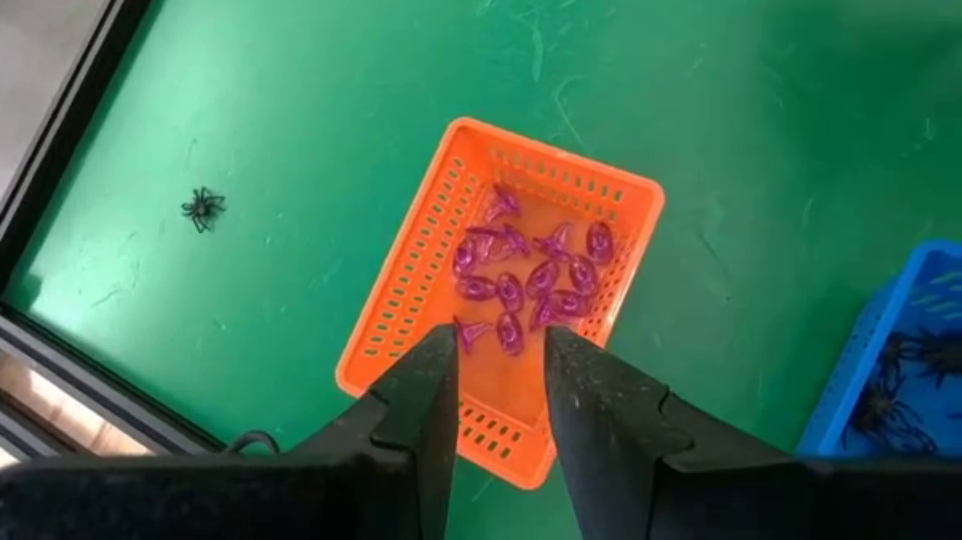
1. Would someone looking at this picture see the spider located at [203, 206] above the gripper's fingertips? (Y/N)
Y
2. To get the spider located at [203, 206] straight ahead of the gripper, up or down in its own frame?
down
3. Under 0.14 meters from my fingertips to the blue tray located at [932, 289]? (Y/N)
N
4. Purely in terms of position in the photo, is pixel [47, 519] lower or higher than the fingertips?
lower
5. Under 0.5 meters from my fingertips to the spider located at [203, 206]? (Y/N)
Y
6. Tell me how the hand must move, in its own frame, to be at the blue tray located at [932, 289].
right by 0.204 meters, down by 0.037 meters and forward by 0.115 meters
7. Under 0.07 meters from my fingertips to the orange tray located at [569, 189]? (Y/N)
N
